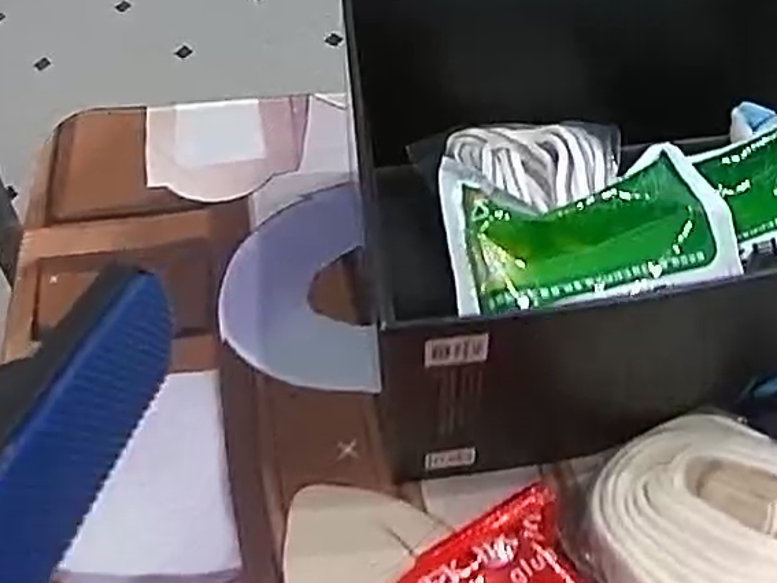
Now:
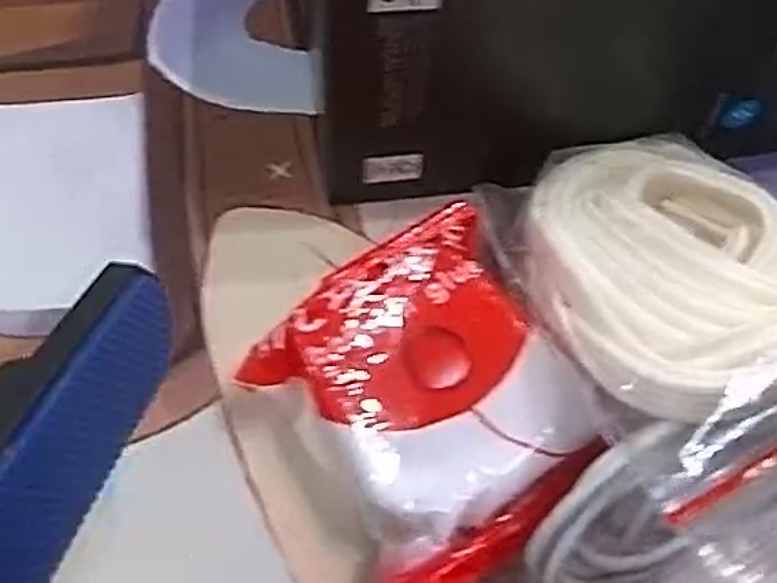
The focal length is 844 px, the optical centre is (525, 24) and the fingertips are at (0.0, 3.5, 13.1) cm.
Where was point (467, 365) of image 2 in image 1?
out of view
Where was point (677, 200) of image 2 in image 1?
[718, 477]
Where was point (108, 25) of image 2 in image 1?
[179, 295]
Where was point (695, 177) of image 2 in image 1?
[734, 459]
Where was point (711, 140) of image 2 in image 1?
[746, 407]
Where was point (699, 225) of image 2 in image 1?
[740, 502]
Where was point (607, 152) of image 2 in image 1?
[652, 439]
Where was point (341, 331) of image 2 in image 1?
out of view
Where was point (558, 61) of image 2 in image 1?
[601, 371]
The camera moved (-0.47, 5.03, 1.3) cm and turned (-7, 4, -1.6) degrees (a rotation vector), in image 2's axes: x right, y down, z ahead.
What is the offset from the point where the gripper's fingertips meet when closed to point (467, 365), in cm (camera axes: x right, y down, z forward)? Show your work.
Same point in image 1: out of view, so can't triangulate
Estimated depth ≈ 14.1 cm
Right of the camera ≈ -1.0 cm
Down from the camera ≈ 6.1 cm
From the fingertips = (right, down, depth) - fingertips = (-1.0, 6.1, 14.1) - (0.0, 3.5, 13.1) = (-1.0, 2.6, 1.0) cm
If I closed now, would that point be between the fingertips? no
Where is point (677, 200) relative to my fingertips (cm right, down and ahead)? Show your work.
Same point in image 1: (718, 477)
Lens distortion: too large to triangulate
Estimated depth ≈ 17.1 cm
Right of the camera ≈ 3.2 cm
Down from the camera ≈ 3.7 cm
From the fingertips = (right, down, depth) - fingertips = (3.2, 3.7, 17.1) - (0.0, 3.5, 13.1) = (3.2, 0.2, 4.0) cm
If I closed now, would that point be between the fingertips? no
